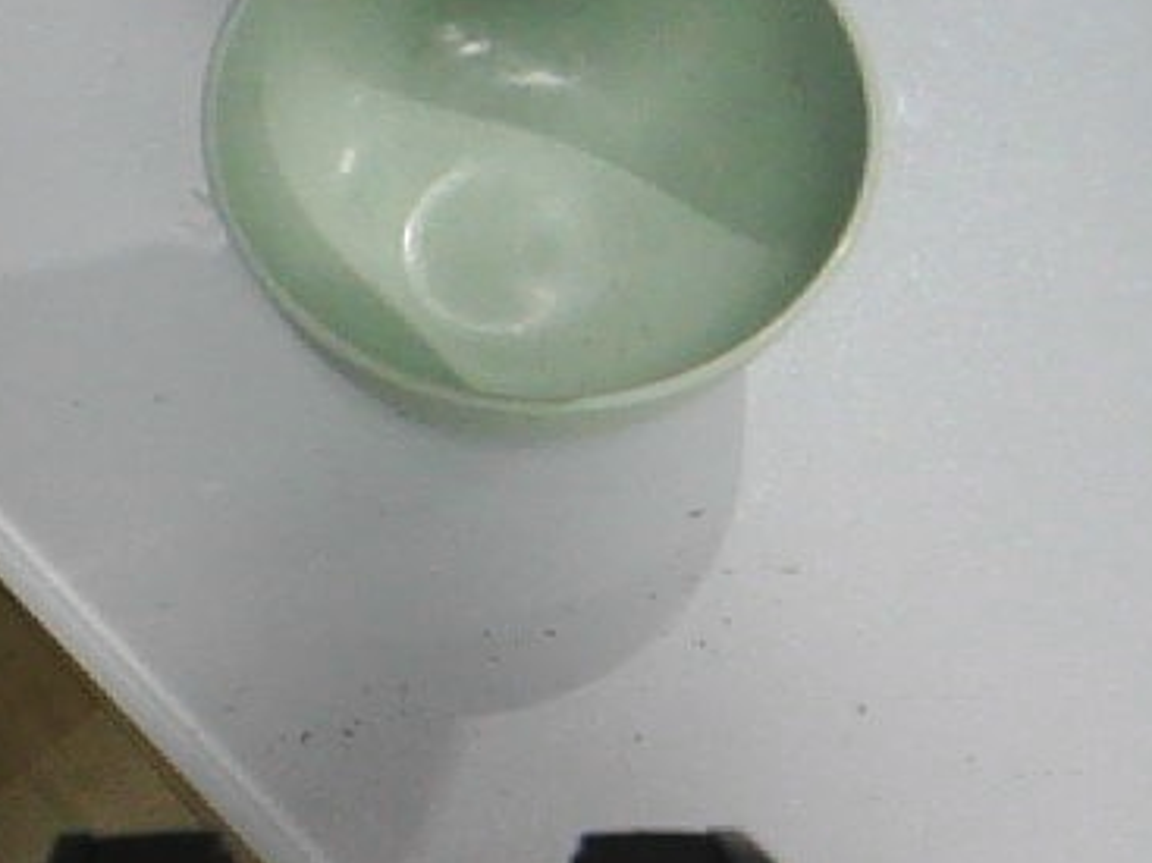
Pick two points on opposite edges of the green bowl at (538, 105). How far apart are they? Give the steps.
Physical size ≈ 12.6 cm
Opposite edges: (205, 130), (867, 130)
Size in pixels = 867 - 205 = 662 px
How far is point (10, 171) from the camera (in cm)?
37.4
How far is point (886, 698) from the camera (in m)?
0.318
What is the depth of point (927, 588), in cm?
32.6
